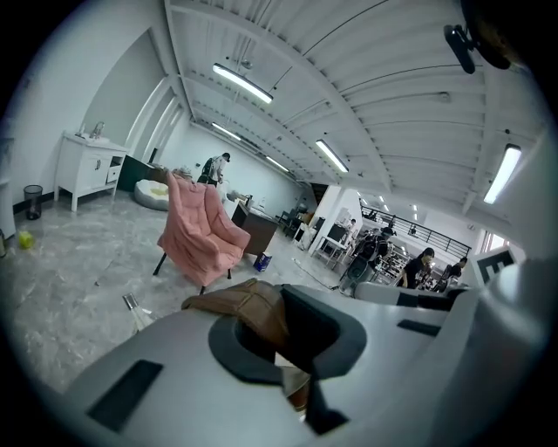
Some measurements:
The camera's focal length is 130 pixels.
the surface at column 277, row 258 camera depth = 257 cm
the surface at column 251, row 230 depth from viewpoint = 165 cm
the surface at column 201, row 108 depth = 313 cm
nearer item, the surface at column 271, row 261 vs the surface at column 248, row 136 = the surface at column 271, row 261
